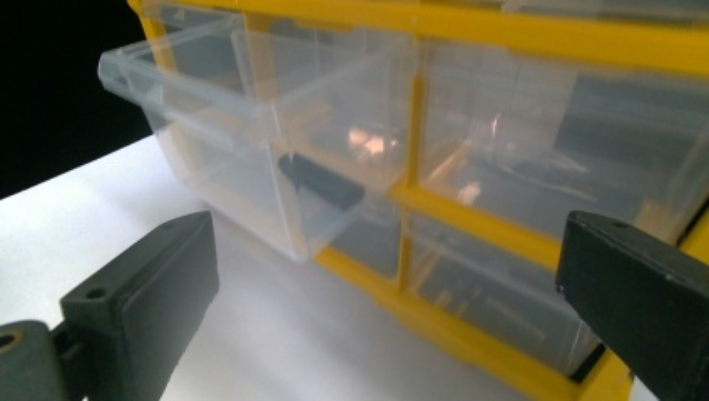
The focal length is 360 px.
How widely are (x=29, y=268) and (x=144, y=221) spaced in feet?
0.333

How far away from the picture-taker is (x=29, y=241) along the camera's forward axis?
1.194 feet

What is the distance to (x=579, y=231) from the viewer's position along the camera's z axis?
0.273 ft

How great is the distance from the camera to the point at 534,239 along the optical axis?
0.174m

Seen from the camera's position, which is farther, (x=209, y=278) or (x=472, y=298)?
(x=472, y=298)

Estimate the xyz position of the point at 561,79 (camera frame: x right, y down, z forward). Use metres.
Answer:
(0.079, -0.046, 0.137)

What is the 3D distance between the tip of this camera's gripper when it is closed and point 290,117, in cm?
5.4

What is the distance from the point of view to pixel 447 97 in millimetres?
173

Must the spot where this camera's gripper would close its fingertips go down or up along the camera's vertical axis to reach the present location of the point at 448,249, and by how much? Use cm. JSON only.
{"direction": "down", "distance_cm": 2.2}

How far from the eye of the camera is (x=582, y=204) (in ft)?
0.509

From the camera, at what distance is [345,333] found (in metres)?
0.269

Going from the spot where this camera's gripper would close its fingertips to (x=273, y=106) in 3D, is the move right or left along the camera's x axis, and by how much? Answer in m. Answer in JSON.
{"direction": "left", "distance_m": 0.037}

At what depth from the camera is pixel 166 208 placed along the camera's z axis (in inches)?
15.62

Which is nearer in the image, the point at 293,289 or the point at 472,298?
the point at 472,298

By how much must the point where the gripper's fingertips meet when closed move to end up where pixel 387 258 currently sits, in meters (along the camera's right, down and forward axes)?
(0.015, 0.036, 0.153)

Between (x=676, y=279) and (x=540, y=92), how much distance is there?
0.102 meters

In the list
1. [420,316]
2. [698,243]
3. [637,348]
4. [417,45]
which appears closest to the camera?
[637,348]

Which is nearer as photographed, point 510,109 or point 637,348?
point 637,348

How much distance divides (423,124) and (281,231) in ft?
0.297

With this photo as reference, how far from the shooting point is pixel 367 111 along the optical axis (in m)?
0.170

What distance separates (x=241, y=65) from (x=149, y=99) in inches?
3.23

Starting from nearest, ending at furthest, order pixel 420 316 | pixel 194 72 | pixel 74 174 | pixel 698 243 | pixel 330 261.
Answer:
pixel 698 243 < pixel 194 72 < pixel 420 316 < pixel 330 261 < pixel 74 174

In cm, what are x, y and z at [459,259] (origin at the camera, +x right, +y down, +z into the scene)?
(5.8, 3.3, 20.1)

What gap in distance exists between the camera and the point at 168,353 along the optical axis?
0.071 metres

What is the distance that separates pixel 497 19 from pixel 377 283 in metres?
0.196

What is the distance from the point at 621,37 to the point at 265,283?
0.921 feet

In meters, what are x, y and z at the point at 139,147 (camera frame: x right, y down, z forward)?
(-0.303, -0.074, 0.511)
